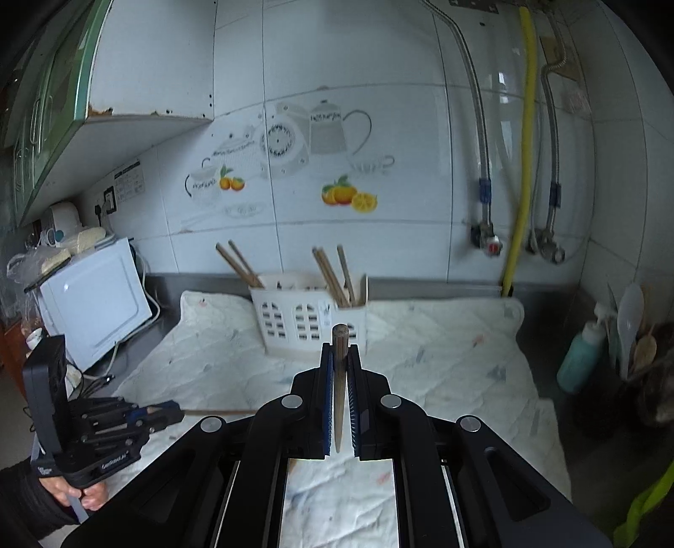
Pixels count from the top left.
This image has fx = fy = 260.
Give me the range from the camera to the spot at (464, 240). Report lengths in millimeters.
423 mm
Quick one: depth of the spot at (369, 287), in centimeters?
49.3 cm
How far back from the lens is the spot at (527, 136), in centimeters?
26.1 cm
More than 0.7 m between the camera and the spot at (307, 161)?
no
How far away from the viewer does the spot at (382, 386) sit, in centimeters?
9.1 cm
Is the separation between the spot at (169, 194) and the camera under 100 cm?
yes
